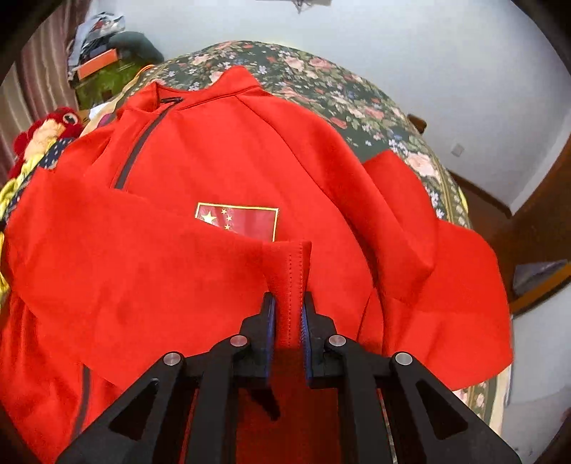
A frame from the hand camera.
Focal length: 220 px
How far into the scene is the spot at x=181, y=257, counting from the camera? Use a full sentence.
Looking through the camera, the spot at x=181, y=257 is about 12.9 centimetres away.
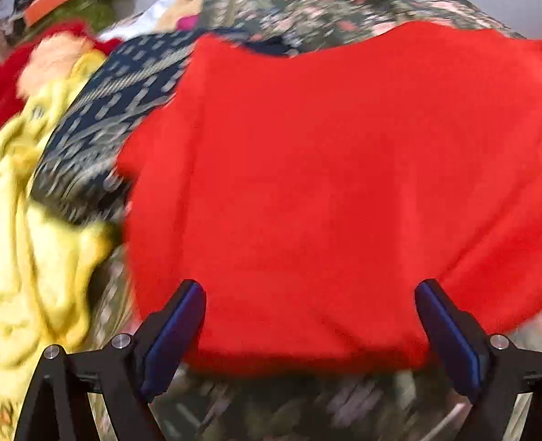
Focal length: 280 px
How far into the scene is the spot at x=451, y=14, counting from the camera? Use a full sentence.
Looking through the camera, the spot at x=451, y=14 is about 23.6 centimetres away.
